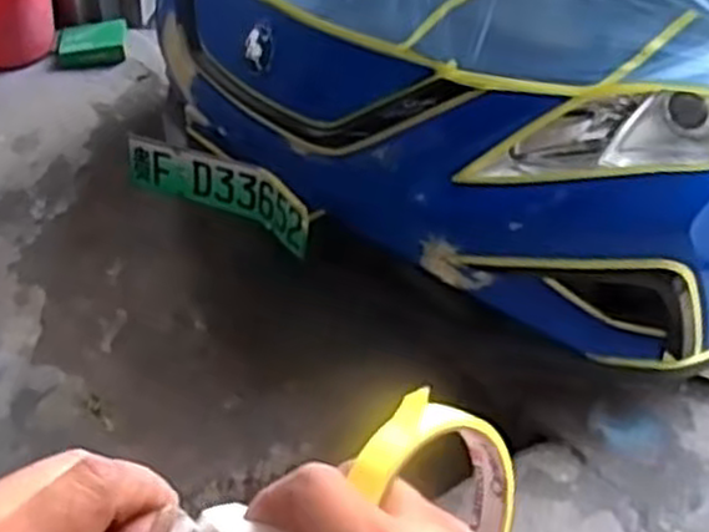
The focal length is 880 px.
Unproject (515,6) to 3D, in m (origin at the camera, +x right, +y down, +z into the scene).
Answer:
(0.256, -0.428, 1.466)

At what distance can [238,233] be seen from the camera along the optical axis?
2292 millimetres

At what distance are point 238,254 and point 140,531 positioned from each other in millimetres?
1956

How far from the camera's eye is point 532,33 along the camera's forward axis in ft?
4.842

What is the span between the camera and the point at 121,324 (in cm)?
205.1

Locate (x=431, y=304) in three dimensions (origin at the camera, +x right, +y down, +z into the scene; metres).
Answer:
(0.159, 0.080, 2.013)

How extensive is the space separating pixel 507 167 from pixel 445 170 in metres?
0.108

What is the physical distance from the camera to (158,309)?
209.3 cm

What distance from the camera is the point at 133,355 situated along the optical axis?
78.16 inches

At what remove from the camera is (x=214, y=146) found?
1939 millimetres

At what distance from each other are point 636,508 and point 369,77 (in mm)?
917

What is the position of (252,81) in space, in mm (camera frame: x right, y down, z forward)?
(-213, -379, 1762)

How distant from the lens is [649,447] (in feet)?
6.018

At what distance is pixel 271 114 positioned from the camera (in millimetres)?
1764

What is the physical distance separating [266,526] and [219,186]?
1.622 meters

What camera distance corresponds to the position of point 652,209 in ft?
5.215
